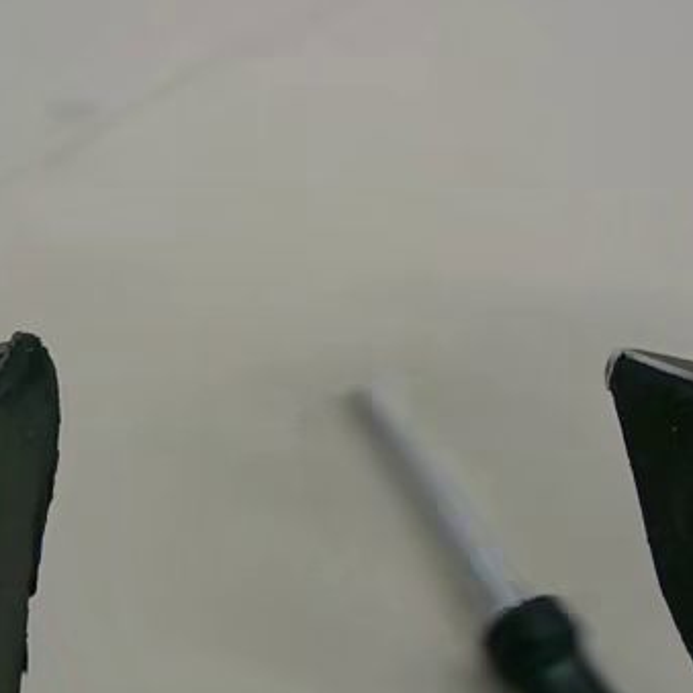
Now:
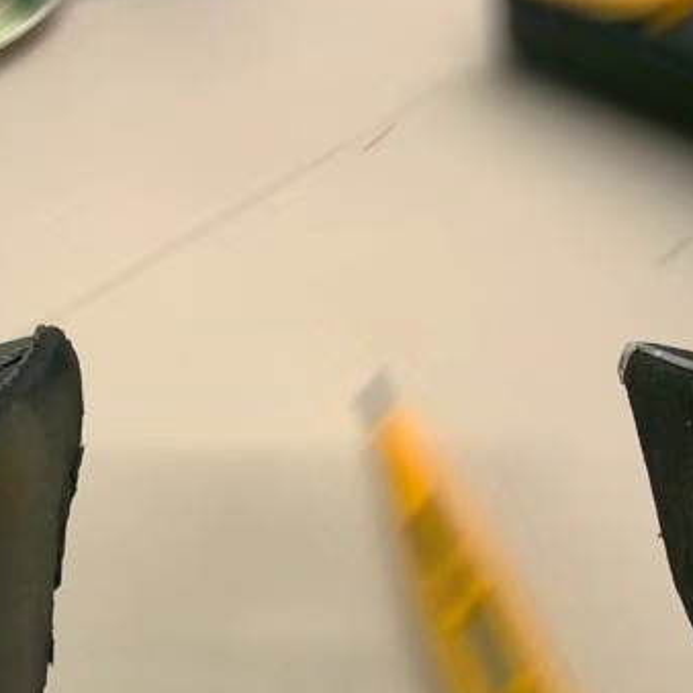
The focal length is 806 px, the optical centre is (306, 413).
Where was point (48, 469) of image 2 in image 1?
on the gripper
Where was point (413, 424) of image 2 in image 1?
out of view
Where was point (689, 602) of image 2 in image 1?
on the gripper
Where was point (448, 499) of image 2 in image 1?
out of view
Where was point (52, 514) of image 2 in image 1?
on the gripper
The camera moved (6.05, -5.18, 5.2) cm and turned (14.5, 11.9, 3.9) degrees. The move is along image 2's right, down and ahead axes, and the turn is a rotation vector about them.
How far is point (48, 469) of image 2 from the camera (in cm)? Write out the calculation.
Match in image 1: it moves with the camera, so can't triangulate
Depth ≈ 8.2 cm
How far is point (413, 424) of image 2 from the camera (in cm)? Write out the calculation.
Match in image 1: out of view, so can't triangulate
Depth ≈ 21.1 cm
